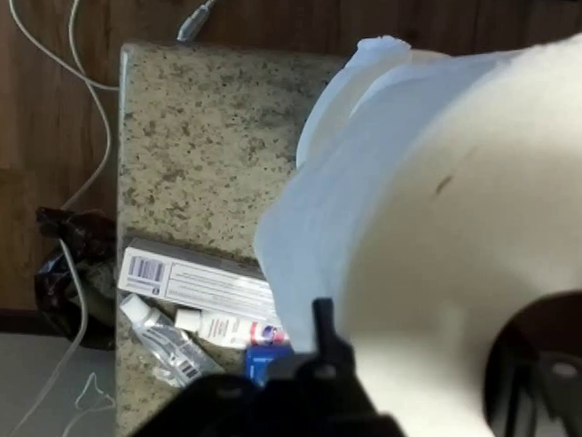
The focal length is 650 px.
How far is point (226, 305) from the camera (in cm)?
49.5
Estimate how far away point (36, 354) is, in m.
1.189
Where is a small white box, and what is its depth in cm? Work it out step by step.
Pixel: (175, 274)
Endpoints: (196, 308), (209, 255)
Apparent span = sqrt((209 - 196)^2 + (308 - 255)^2) = 55 px
Physical span ≈ 4.2 cm
Depth = focal length * physical span / apparent span = 650 * 4.2 / 55 = 49.6 cm
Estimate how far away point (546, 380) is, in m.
0.122
